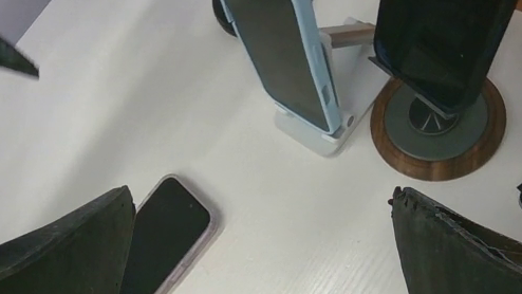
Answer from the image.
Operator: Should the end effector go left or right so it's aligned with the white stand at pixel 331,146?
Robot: right
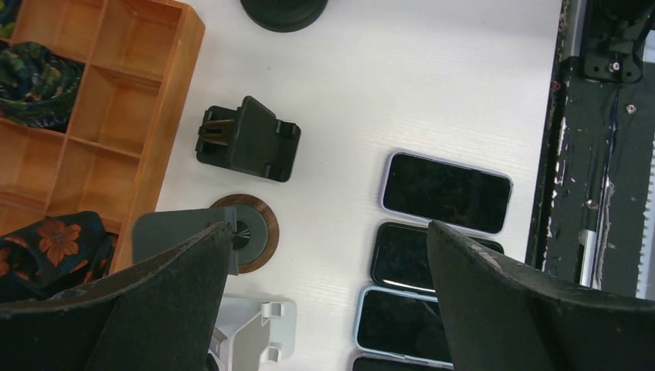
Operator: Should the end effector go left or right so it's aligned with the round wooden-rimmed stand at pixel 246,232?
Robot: left
